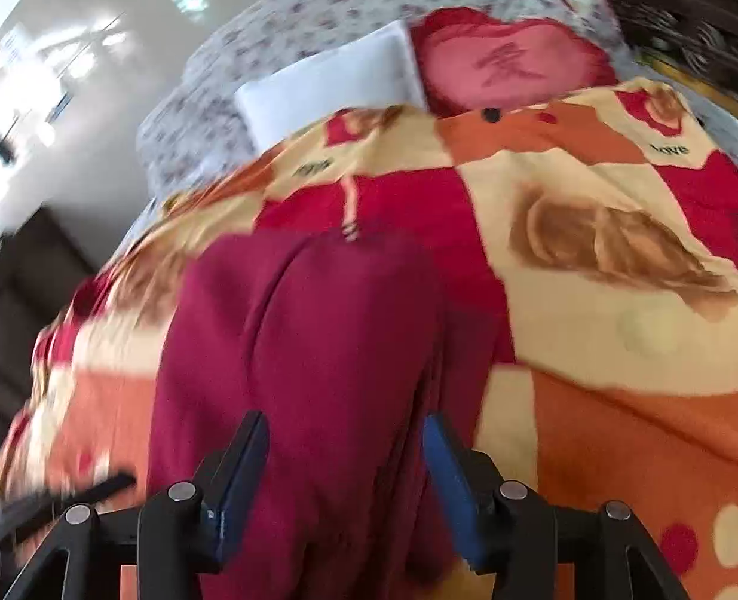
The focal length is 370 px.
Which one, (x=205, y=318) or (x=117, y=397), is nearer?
(x=205, y=318)

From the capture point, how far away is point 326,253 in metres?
0.204

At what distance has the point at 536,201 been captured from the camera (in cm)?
31.5

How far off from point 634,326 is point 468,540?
19.8 centimetres

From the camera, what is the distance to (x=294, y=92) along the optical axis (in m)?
0.683

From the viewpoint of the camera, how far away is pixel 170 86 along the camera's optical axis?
39.40 inches

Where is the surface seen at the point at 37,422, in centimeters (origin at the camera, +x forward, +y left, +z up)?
(34.8, 47.6, -16.9)

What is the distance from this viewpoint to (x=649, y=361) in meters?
0.177

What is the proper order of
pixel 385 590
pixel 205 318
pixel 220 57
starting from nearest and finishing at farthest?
pixel 385 590
pixel 205 318
pixel 220 57

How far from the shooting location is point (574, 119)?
0.398 metres

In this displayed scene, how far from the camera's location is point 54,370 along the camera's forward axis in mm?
416

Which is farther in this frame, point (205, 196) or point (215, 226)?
point (205, 196)

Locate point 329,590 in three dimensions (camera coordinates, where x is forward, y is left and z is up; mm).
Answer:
(132, 16, -134)

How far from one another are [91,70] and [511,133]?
147.4 cm

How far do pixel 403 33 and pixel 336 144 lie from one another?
40.2cm

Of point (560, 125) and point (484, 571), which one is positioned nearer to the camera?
point (484, 571)

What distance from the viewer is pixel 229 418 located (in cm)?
17.9

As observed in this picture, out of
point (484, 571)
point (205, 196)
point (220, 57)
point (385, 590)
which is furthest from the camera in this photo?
point (220, 57)

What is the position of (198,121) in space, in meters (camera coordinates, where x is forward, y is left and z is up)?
(0.819, 0.436, 0.483)

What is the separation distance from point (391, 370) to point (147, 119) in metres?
1.091

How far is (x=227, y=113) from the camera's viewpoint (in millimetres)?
804

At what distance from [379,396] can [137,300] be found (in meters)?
0.416

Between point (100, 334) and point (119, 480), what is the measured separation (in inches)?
10.84
